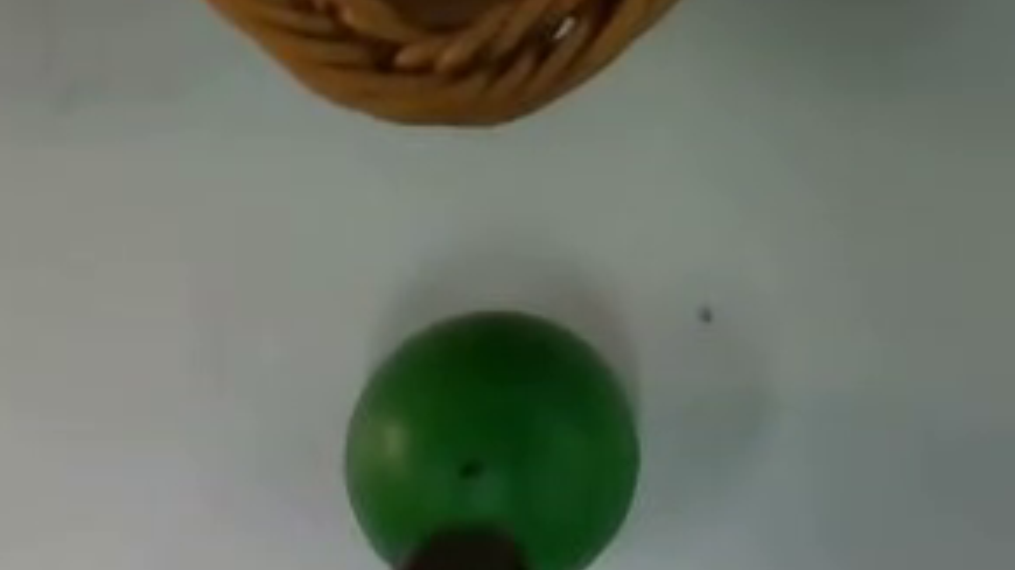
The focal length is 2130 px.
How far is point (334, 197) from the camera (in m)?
0.349
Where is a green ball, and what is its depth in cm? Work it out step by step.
Pixel: (488, 449)
Edges: (351, 421), (638, 471)
Span in pixels = sqrt((638 - 351)**2 + (471 - 421)**2) = 291 px
Actual span ~ 4.2 cm
Depth = focal length * actual span / span in pixels = 2130 * 4.2 / 291 = 30.7 cm
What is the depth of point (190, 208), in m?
0.350
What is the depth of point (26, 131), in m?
0.353
